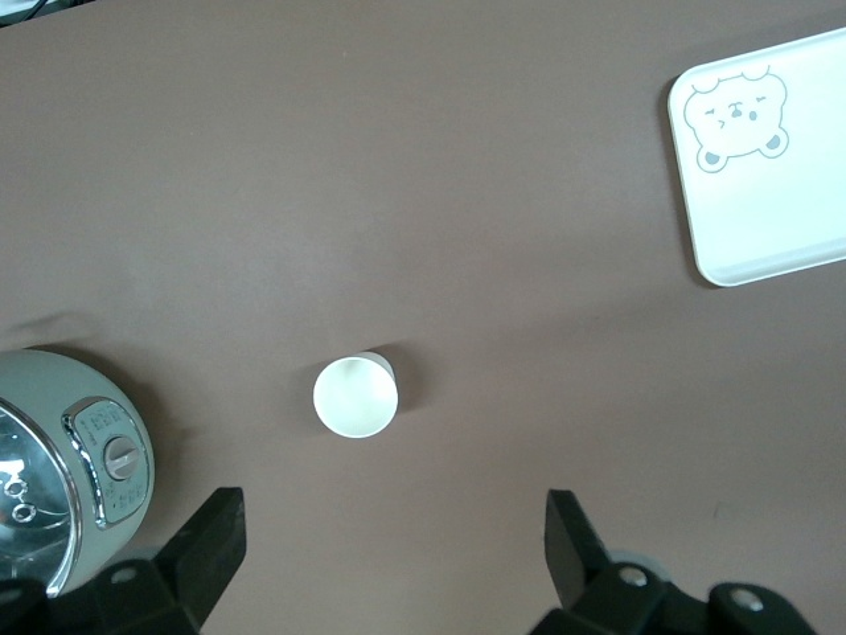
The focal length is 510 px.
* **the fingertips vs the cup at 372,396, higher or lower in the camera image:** Lower.
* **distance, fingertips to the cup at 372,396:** 33.6 centimetres.
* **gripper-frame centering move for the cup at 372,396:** 4.4 centimetres left, then 3.8 centimetres down.
